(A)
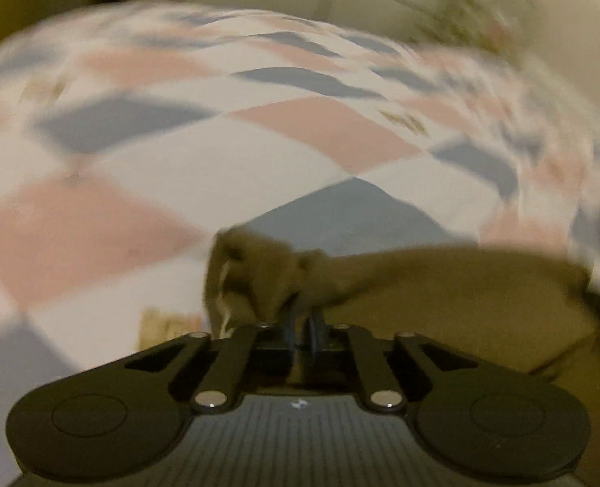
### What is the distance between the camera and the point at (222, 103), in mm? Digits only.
280

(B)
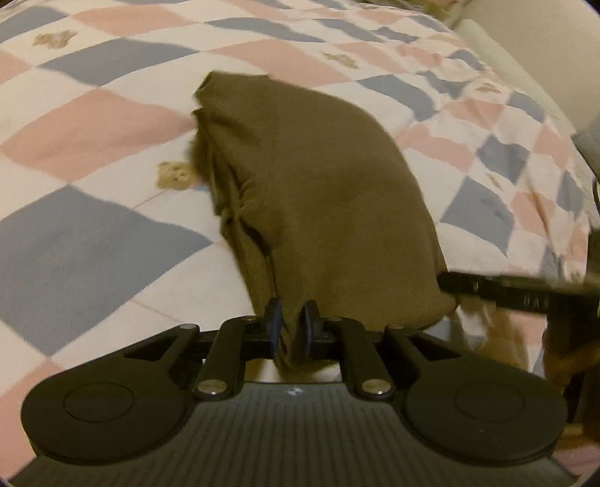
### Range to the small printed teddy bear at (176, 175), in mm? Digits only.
204

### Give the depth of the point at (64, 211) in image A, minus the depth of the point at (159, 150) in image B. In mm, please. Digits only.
-44

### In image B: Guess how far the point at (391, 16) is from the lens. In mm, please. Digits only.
715

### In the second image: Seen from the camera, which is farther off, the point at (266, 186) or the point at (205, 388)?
point at (266, 186)

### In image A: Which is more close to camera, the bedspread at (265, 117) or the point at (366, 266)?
point at (366, 266)

